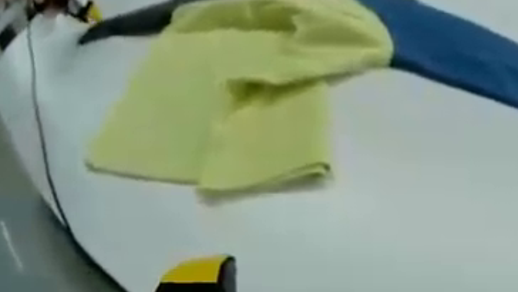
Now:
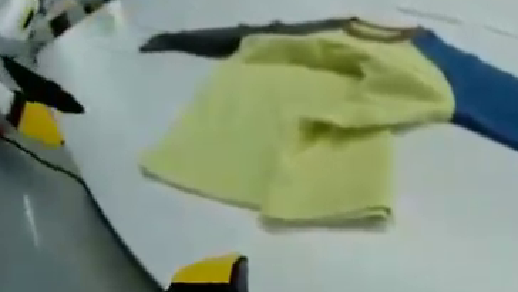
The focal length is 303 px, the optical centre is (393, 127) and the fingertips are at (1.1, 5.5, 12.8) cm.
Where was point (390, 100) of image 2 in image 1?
[324, 51]
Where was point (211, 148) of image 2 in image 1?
[147, 128]
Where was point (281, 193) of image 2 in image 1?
[215, 162]
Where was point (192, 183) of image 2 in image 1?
[132, 167]
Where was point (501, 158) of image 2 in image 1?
[447, 100]
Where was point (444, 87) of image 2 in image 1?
[381, 32]
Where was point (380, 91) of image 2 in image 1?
[313, 43]
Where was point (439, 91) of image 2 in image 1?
[375, 37]
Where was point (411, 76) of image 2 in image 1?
[346, 24]
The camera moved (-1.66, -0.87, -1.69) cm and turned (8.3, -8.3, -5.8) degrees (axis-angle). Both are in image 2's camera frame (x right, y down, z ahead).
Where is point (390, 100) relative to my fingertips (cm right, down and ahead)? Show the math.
In image 1: (324, 51)
Lens distortion: too large to triangulate
Depth ≈ 33.0 cm
Right of the camera = (x - centre x) · depth / focal length = (390 - 393) · 33.0 / 303 = -0.3 cm
Down from the camera = (y - centre y) · depth / focal length = (100 - 127) · 33.0 / 303 = -2.9 cm
From the fingertips = (right, down, depth) - fingertips = (-0.3, -2.9, 33.0) - (1.1, 5.5, 12.8) = (-1.4, -8.4, 20.2) cm
Between the fingers? no
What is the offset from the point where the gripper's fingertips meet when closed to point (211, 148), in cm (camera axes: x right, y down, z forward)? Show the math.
In image 1: (147, 128)
Lens distortion: too large to triangulate
Depth ≈ 26.6 cm
Right of the camera ≈ -18.4 cm
Down from the camera ≈ 2.2 cm
From the fingertips = (right, down, depth) - fingertips = (-18.4, 2.2, 26.6) - (1.1, 5.5, 12.8) = (-19.5, -3.3, 13.8) cm
Between the fingers? no
